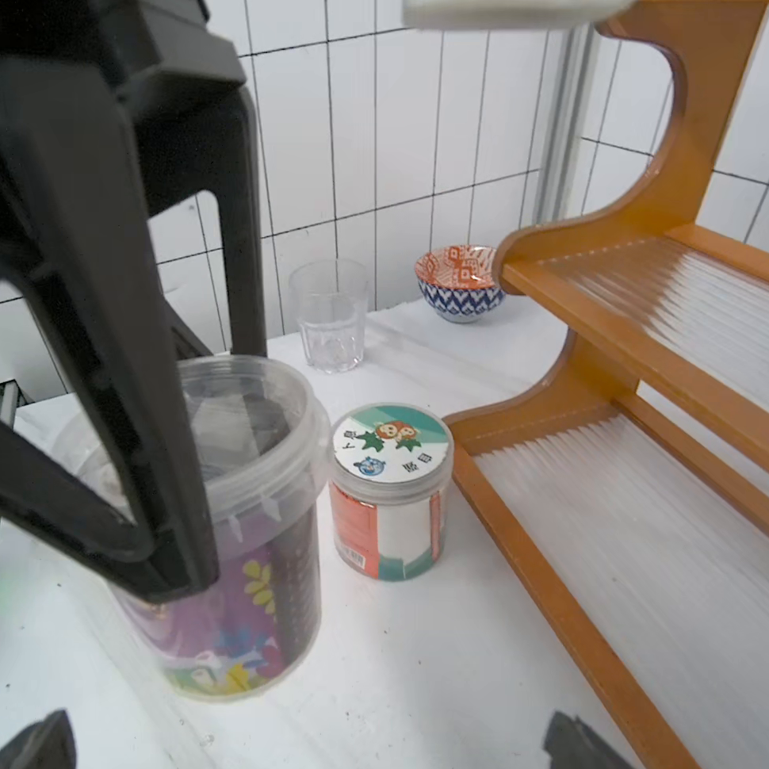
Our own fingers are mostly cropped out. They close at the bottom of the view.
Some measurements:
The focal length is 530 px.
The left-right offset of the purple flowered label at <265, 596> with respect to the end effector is 0.010 m left.
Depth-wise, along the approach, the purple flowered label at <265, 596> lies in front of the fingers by 0.033 m.
